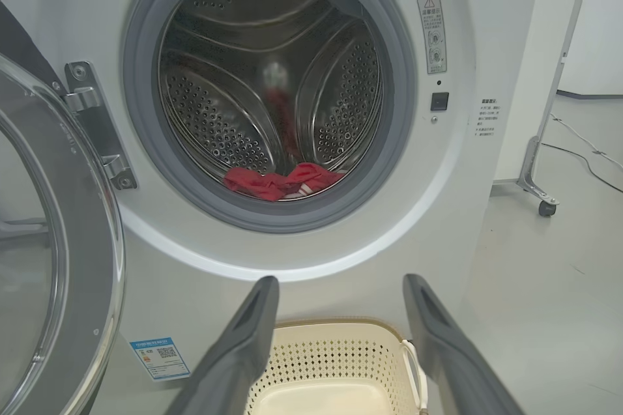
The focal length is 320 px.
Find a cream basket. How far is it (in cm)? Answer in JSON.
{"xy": [336, 408], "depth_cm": 50.1}
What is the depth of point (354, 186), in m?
0.411
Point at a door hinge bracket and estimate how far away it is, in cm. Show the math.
Location: (84, 100)
Edge pixels: (70, 62), (118, 188)
Span in pixels = sqrt((118 - 70)^2 + (188 - 62)^2) = 135 px
Actual span ≈ 13.0 cm
Distance from the camera = focal length * actual span / span in pixels = 320 * 13.0 / 135 = 30.8 cm
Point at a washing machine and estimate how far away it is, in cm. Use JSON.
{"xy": [150, 96], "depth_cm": 31.4}
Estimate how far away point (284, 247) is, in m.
0.442
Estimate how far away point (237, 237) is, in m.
0.422
